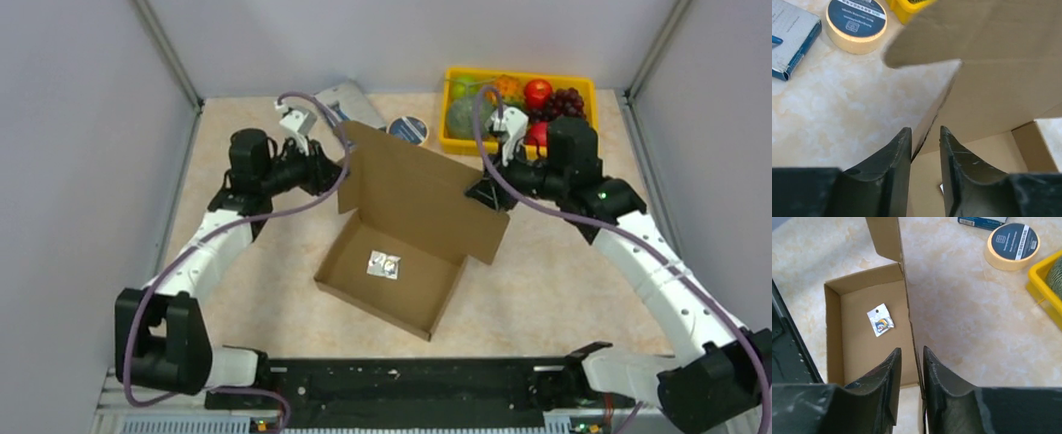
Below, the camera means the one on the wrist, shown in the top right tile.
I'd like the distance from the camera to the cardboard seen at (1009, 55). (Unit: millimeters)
Around 150 mm.
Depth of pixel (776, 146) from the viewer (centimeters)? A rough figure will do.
Somewhere near 30 cm.
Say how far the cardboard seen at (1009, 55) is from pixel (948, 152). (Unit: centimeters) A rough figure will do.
Estimated: 9 cm.
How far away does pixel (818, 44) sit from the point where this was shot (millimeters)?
Estimated at 365 mm.
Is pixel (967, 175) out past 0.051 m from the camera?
Yep.
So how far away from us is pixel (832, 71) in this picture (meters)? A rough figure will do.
Around 0.36 m.
